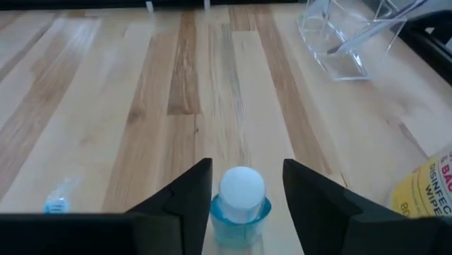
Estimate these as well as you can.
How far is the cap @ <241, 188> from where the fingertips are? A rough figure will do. 1 cm
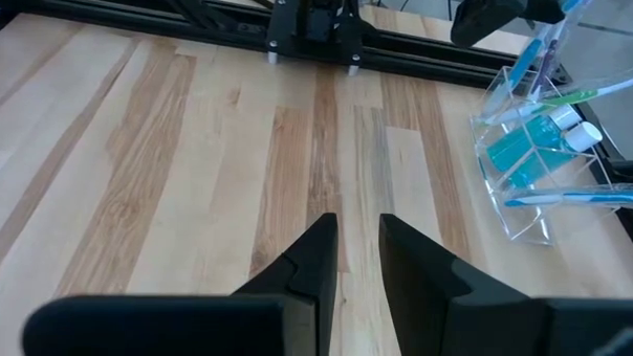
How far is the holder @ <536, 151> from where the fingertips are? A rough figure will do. 30 cm
